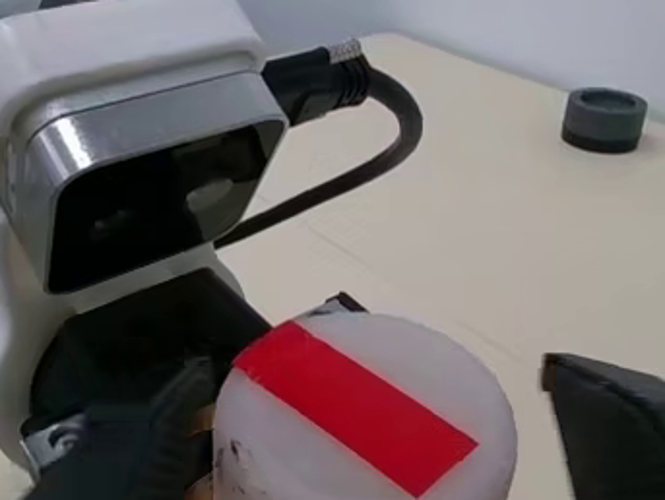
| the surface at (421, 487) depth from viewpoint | 3.6 inches |
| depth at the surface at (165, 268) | 6.5 inches |
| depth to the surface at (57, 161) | 4.5 inches |
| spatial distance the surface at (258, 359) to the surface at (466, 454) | 1.2 inches |
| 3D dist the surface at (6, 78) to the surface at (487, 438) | 3.4 inches |
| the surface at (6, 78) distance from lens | 4.5 inches |
